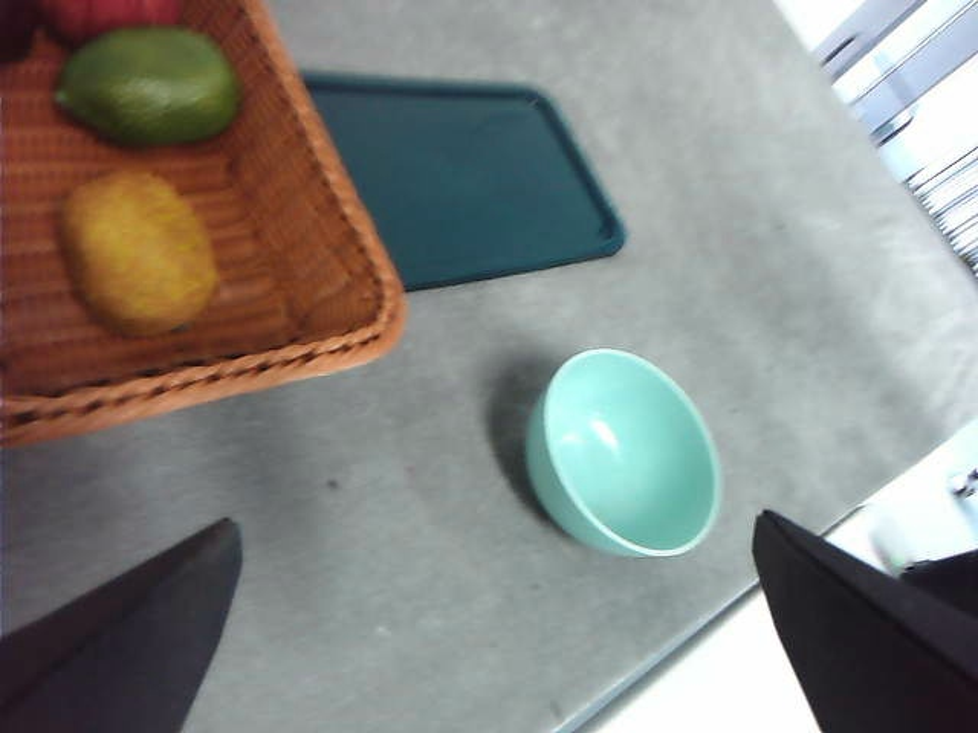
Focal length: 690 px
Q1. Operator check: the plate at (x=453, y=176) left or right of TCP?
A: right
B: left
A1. B

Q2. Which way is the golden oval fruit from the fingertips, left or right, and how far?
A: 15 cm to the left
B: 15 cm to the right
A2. A

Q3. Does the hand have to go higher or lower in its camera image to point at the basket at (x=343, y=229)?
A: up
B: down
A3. A

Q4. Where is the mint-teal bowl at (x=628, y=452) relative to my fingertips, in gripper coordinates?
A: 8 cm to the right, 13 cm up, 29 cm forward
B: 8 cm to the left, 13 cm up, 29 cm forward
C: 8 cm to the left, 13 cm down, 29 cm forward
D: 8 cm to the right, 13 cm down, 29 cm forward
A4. D

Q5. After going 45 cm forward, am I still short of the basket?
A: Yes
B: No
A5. B

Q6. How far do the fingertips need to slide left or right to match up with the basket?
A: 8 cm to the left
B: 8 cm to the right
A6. A

